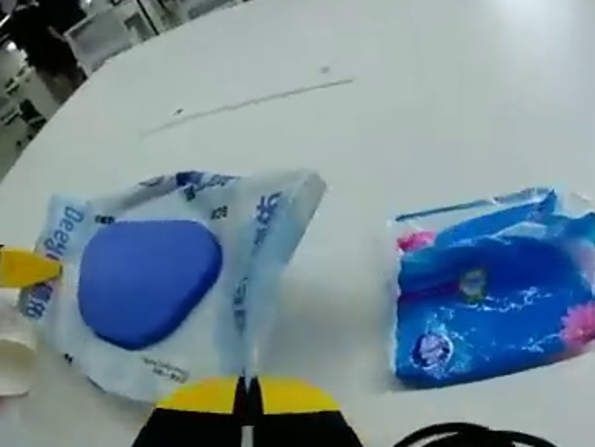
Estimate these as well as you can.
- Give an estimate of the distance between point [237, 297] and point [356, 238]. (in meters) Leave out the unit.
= 0.117
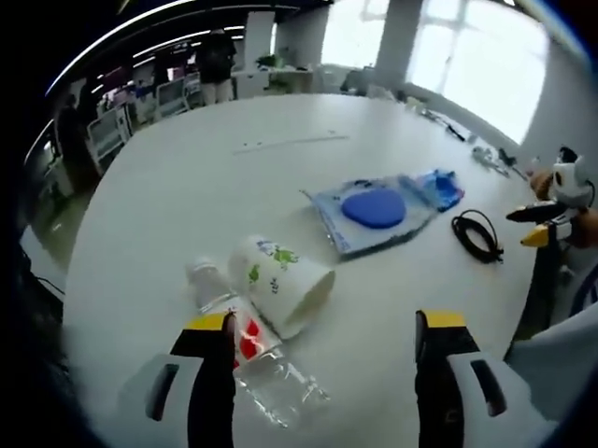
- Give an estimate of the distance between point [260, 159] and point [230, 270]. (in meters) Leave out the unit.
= 0.271
